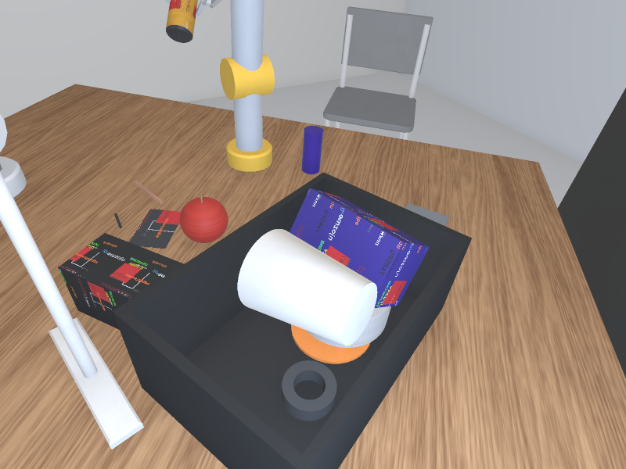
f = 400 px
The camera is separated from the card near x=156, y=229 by 59.8 cm.
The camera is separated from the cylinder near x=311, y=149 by 71.5 cm.
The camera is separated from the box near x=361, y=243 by 39.7 cm.
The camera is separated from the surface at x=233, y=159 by 72.6 cm.
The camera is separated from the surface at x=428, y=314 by 41.8 cm.
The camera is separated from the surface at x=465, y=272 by 57.4 cm.
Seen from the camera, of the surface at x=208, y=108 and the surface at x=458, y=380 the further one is the surface at x=208, y=108.
